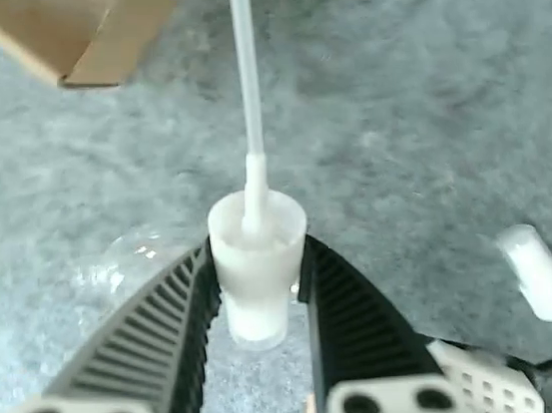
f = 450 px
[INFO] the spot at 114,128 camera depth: 203 millimetres
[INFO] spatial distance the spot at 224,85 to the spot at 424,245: 118 millimetres
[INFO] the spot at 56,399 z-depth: 77 millimetres
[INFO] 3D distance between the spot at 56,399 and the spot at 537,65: 197 millimetres
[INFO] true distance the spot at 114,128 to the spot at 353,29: 112 millimetres
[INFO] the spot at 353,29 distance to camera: 178 millimetres
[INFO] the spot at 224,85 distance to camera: 191 millimetres
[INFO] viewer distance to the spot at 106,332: 95 millimetres
